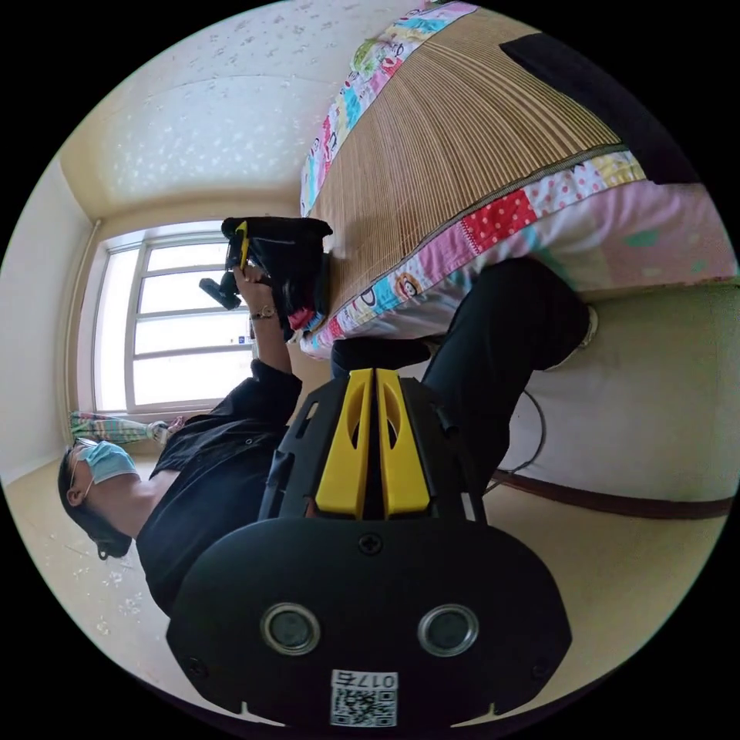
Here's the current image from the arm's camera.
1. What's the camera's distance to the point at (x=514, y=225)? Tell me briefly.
Depth: 18.9 centimeters.
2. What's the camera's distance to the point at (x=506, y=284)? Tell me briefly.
Depth: 24.1 centimeters.
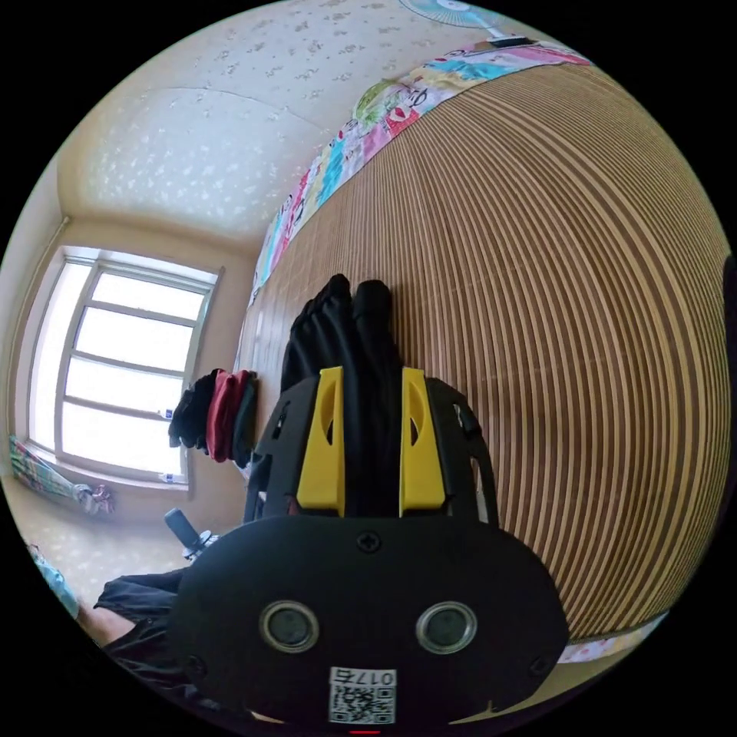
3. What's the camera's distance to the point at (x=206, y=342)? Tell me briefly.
Depth: 140.7 centimeters.
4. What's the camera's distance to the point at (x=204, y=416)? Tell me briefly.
Depth: 72.8 centimeters.
